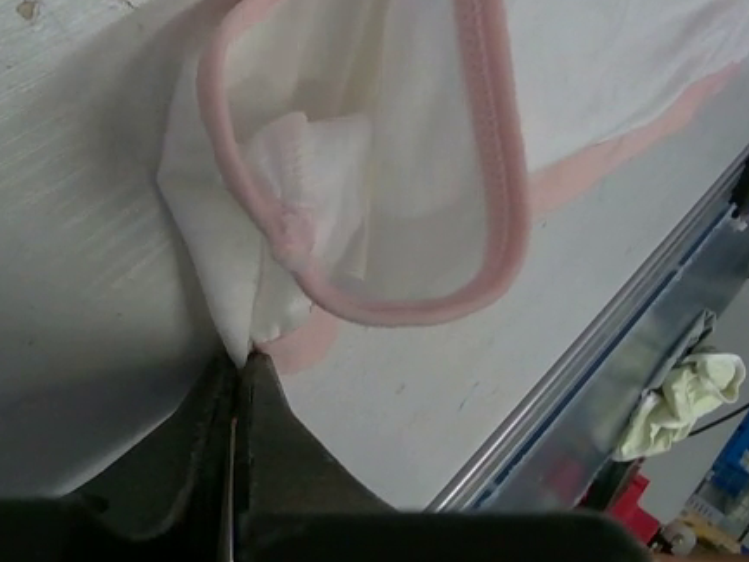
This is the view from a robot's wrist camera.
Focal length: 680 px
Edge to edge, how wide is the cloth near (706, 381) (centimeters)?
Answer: About 6.1 cm across.
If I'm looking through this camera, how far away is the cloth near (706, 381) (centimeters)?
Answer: 77.3 cm.
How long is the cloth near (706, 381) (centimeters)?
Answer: About 17.2 cm, I think.
